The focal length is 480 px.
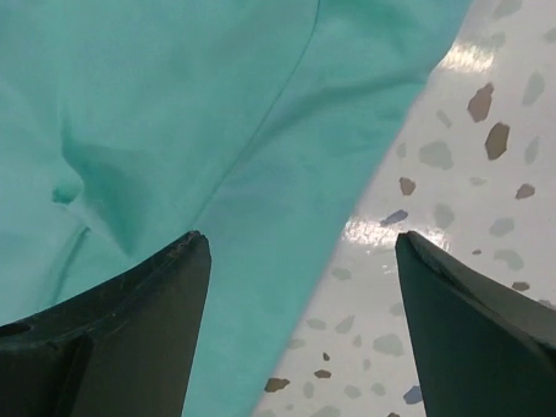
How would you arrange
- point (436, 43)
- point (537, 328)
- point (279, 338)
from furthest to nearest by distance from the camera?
point (279, 338)
point (436, 43)
point (537, 328)

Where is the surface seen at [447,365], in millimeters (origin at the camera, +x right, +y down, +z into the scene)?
(36, 33, 101)

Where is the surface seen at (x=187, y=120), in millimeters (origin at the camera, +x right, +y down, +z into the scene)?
(-48, -47, 257)

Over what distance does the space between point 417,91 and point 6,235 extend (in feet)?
0.795

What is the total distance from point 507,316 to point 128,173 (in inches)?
8.79

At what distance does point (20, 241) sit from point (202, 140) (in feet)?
0.400

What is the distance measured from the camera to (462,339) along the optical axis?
0.092 metres

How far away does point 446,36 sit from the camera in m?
0.238

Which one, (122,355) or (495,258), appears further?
(495,258)

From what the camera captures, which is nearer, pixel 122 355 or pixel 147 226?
pixel 122 355

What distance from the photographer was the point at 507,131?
0.251m

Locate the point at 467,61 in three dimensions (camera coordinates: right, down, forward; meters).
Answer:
(0.099, -0.076, 0.241)

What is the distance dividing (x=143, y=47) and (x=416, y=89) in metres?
0.143

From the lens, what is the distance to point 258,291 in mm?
284

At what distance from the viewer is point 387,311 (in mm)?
286

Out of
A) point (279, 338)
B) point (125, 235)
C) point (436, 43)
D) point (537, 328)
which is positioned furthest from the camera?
point (279, 338)

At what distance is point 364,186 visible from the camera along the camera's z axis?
26.4 centimetres

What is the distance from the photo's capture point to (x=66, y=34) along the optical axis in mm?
248

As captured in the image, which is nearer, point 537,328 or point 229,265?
point 537,328

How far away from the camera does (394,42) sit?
24.0cm

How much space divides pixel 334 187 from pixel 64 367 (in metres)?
0.210

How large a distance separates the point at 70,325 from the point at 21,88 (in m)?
0.219

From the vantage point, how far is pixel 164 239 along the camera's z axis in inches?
10.88
